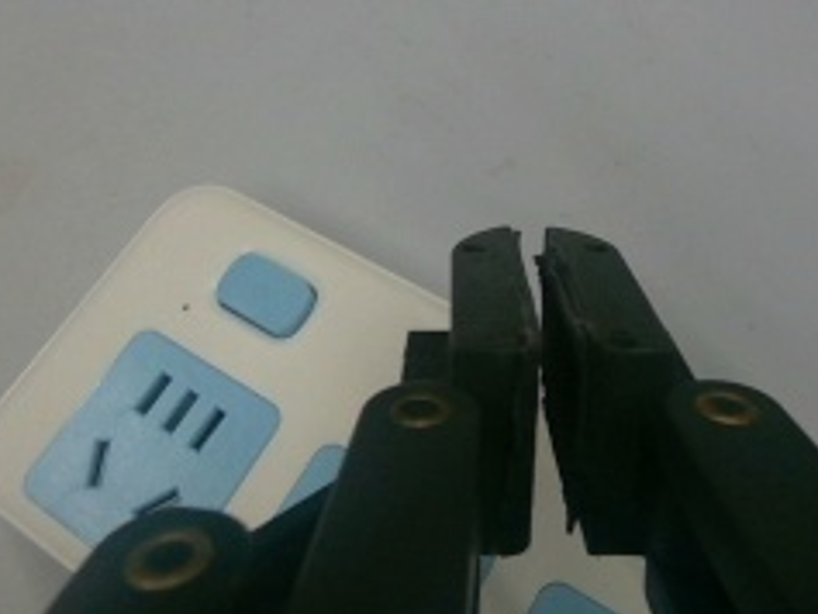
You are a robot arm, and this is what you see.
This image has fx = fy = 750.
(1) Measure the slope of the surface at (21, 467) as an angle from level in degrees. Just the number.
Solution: 2
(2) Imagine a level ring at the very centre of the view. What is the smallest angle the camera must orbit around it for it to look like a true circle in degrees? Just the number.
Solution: 23
